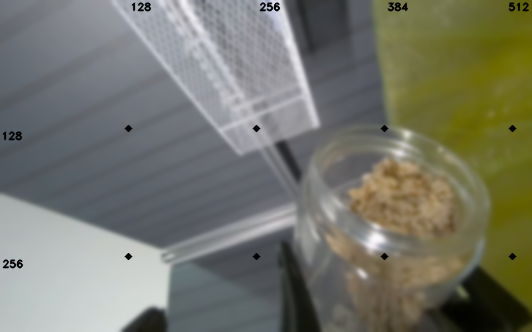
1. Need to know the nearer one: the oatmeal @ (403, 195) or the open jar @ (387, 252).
It looks like the open jar is nearer.
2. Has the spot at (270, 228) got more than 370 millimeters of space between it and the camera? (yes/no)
yes
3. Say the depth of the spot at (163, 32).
Depth: 201 millimeters.
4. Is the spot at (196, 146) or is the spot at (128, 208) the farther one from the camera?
The spot at (128, 208) is deeper.
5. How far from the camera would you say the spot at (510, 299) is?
I'd say 108 millimeters.
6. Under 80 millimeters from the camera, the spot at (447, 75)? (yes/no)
no
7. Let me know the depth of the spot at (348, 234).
Close to 91 millimeters.
